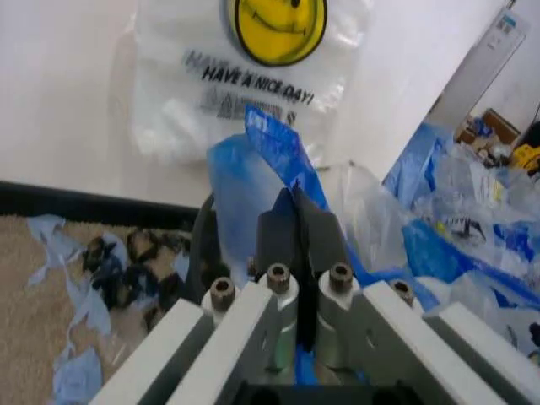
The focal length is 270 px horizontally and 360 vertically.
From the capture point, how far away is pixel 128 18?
0.357m

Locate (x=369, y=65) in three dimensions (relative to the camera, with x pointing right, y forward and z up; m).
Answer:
(0.198, 0.537, 0.201)

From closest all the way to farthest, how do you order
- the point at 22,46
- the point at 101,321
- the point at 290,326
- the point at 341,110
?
the point at 290,326, the point at 22,46, the point at 101,321, the point at 341,110

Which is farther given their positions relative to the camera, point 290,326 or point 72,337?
point 72,337

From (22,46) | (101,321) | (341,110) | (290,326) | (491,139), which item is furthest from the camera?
(491,139)

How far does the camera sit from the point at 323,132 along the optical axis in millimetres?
518

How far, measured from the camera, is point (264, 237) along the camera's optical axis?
0.107 metres

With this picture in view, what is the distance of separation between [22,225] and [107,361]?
0.225 m

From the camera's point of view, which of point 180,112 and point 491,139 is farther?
point 491,139

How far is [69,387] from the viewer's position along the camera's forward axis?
35.0cm

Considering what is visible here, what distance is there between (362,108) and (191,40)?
1.302 ft

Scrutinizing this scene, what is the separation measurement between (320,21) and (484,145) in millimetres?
4491

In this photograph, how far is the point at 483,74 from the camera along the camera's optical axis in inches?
109.38

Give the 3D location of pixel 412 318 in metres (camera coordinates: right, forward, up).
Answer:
(0.035, 0.066, -0.021)

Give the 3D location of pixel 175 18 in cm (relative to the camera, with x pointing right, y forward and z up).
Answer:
(-10.4, 30.4, 15.3)

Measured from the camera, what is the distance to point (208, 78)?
14.38 inches

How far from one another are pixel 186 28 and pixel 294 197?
0.870 ft

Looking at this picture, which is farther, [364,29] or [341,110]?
[341,110]

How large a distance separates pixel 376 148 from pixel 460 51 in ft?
0.759

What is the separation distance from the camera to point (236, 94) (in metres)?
0.406

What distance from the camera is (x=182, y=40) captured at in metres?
0.321

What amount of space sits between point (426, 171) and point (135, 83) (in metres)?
0.980

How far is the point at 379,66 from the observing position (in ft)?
1.791
